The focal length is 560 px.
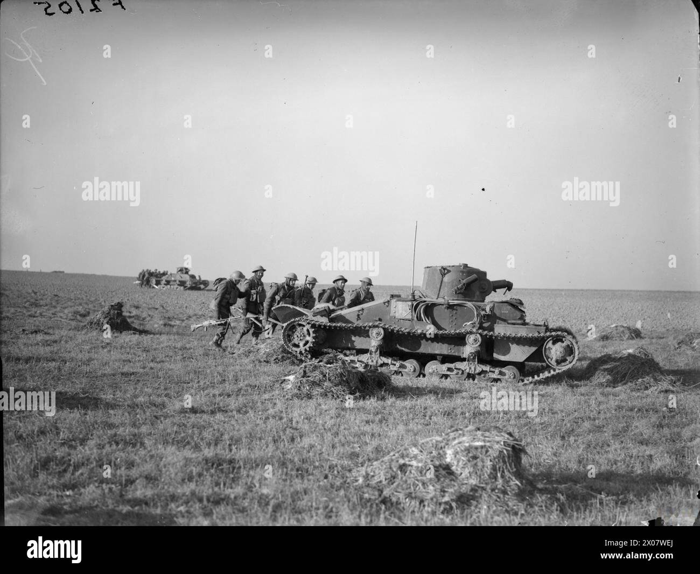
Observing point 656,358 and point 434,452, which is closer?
point 434,452

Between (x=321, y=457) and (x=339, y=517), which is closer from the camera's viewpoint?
(x=339, y=517)

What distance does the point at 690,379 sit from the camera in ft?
40.2

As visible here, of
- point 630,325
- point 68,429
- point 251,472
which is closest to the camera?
point 251,472

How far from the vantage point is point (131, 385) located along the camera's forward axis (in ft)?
32.5

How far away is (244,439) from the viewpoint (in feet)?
23.5

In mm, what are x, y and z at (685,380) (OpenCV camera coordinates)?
(7260, 2023, 12180)

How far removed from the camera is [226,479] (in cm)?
588

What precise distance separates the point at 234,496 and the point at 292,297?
409 inches

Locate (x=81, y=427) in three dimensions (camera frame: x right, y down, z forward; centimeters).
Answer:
(-350, 183, 732)

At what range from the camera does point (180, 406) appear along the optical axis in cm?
865

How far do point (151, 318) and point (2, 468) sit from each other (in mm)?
18257

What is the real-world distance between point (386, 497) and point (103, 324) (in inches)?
532

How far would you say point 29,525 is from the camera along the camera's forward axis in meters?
4.77

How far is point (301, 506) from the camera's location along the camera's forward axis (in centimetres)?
531

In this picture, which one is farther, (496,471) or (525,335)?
(525,335)

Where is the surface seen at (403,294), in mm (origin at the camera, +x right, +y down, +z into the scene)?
(1294, 176, 13586)

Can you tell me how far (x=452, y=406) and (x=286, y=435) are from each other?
3.14 metres

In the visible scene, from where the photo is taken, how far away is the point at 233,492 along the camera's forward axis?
5.55m

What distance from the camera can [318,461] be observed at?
6.49 meters

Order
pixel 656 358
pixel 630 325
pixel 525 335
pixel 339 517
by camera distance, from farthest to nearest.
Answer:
pixel 630 325 > pixel 656 358 > pixel 525 335 > pixel 339 517

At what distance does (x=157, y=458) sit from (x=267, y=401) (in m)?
3.00

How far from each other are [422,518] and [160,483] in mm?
2674
